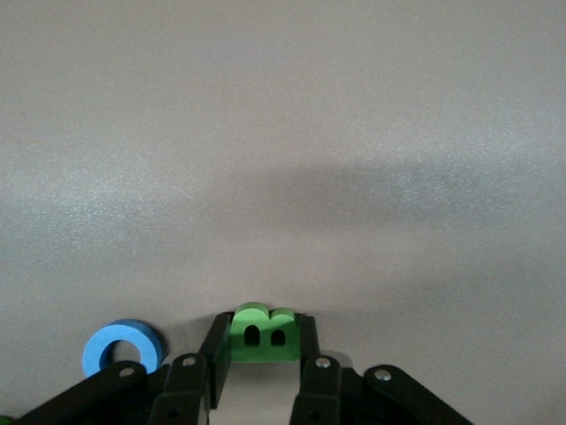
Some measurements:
**Question:** What is the depth value of point (89, 243) in cm? Round it.
**Answer:** ~15 cm.

**Question:** how far apart point (495, 54) and point (121, 90)
Use cm. Round it.
**Answer:** ~17 cm.

**Question:** Compute the depth of point (41, 275) in camera coordinates. Use cm. Round it.
**Answer:** ~15 cm.

**Question:** At what distance from the camera does point (46, 140) appear in cm? Round it.
**Answer:** ~15 cm.

**Question:** does the camera sit more than 30 cm from point (495, 54)
**Answer:** No.

**Question:** What's the z-distance of point (121, 90) from the camera in cm? Round it.
**Answer:** ~15 cm.

